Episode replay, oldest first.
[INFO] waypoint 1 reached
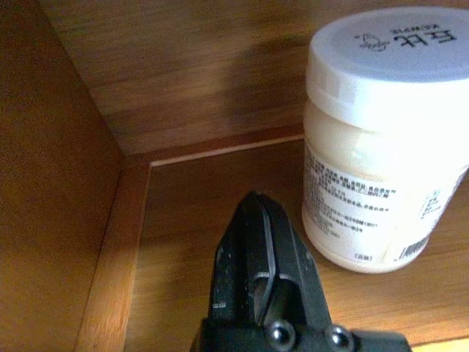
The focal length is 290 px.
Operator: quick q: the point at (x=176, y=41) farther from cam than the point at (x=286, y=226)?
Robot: Yep.
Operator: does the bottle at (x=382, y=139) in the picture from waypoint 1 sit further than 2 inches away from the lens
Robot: Yep.
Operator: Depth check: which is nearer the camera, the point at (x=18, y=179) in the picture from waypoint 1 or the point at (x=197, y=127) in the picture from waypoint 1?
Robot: The point at (x=18, y=179) in the picture from waypoint 1.
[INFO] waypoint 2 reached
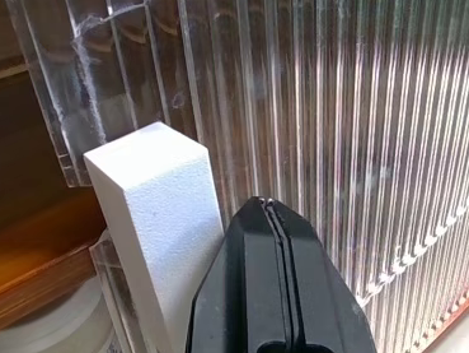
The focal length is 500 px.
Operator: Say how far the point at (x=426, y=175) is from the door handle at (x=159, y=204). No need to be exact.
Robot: 5 inches.
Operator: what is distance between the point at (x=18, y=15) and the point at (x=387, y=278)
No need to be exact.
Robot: 6 inches.
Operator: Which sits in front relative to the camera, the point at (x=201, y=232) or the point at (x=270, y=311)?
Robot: The point at (x=270, y=311).
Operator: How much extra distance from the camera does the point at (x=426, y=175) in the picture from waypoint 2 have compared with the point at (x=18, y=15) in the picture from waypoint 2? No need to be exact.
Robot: 4 inches.
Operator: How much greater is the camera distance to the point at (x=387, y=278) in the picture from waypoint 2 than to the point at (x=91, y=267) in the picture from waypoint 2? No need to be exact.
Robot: 2 inches.
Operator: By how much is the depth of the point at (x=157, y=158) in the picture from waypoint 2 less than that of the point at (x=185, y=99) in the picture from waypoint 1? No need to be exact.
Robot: 5 inches.
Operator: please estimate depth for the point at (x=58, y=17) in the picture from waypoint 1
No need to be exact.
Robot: 6 inches.
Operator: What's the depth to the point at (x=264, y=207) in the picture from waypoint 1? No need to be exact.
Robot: 4 inches.
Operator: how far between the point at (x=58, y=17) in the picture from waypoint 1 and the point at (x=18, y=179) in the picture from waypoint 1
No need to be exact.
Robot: 4 inches.
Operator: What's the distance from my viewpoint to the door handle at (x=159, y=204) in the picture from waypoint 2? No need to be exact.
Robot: 3 inches.
